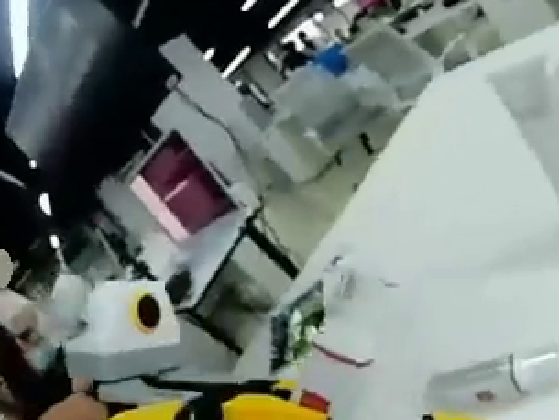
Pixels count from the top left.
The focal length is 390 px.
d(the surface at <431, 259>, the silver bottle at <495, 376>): 240 mm
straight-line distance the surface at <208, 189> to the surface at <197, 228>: 152 mm
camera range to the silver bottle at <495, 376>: 247 mm
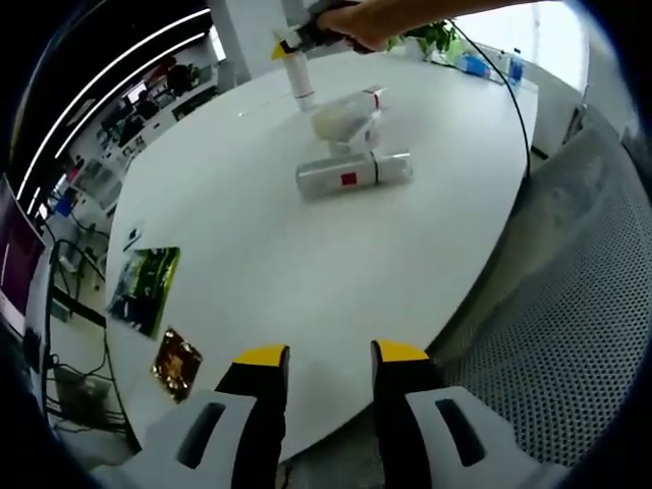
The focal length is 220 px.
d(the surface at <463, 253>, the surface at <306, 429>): 188 mm
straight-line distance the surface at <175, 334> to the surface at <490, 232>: 326 mm
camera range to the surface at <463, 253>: 163 mm
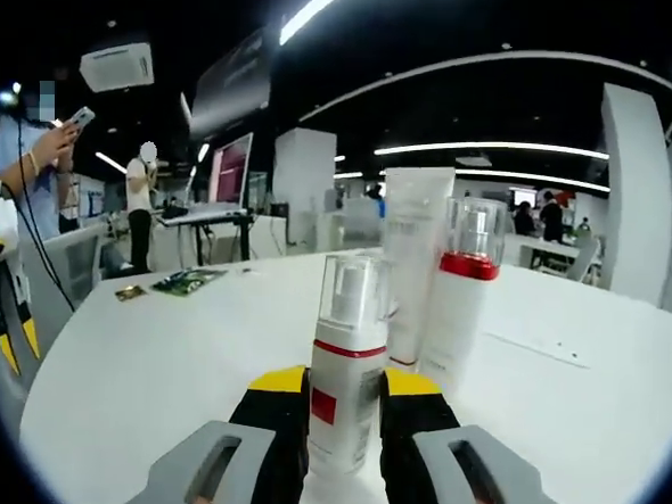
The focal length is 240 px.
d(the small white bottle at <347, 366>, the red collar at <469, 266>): 92 mm
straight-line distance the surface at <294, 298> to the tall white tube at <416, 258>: 274 mm
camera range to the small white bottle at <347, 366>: 86 mm
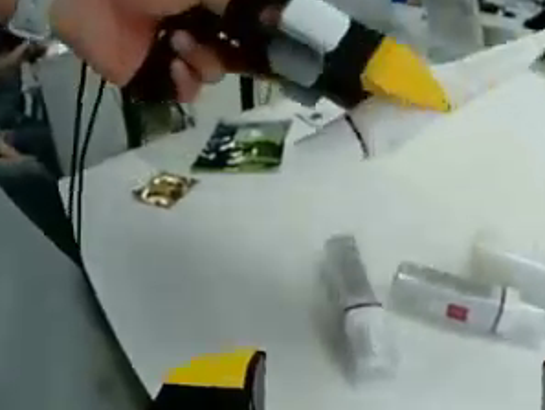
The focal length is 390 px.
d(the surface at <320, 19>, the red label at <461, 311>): 212 mm
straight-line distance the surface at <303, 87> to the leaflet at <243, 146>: 318 mm
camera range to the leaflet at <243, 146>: 523 mm
